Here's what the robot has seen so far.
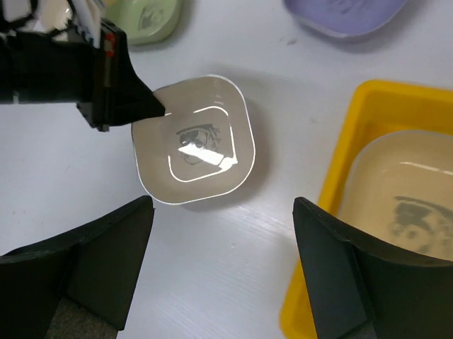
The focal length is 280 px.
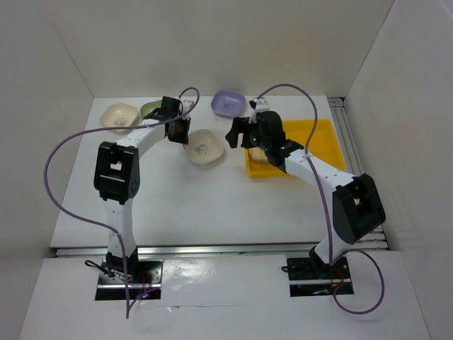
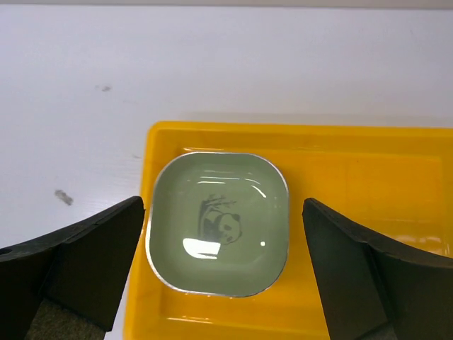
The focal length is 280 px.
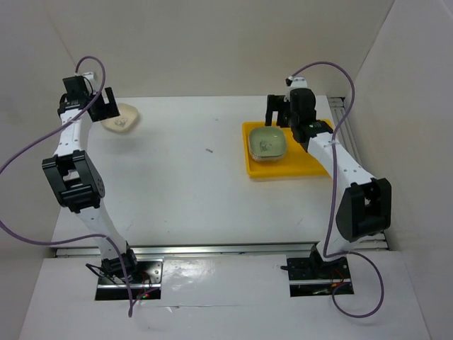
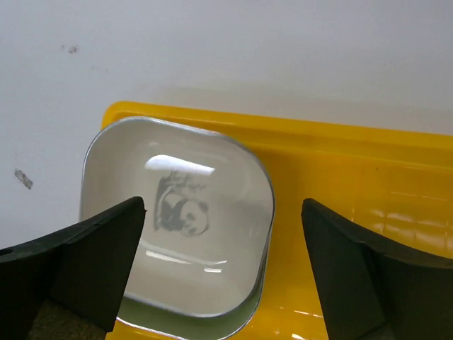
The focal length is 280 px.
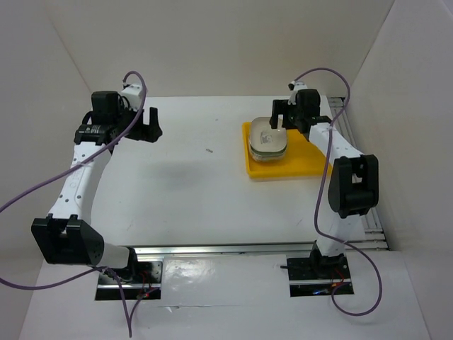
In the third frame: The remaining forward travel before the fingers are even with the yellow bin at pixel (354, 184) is 0.127 m.
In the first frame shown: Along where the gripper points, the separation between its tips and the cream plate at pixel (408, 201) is 0.057 m.
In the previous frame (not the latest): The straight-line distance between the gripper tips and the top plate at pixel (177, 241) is 0.125 m.
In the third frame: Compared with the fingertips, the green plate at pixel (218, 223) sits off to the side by 0.012 m to the left.
